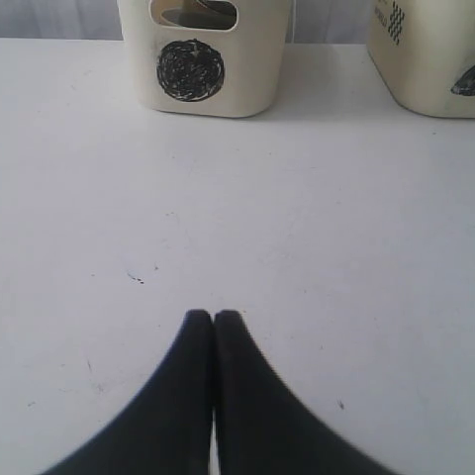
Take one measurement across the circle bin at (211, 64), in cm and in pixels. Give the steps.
Physical size ≈ 14.8 cm
Edges: (130, 58), (281, 58)
Size in the image = 281 - 130 = 151 px
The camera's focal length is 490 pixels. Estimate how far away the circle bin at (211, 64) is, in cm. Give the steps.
Distance from the camera = focal length × physical size / size in the image = 490 × 14.8 / 151 = 48.0 cm
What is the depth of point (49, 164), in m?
0.44
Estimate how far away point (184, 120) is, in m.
0.50
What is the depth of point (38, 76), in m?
0.58
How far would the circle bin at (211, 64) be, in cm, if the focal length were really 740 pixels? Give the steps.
Distance from the camera = focal length × physical size / size in the image = 740 × 14.8 / 151 = 72.5 cm
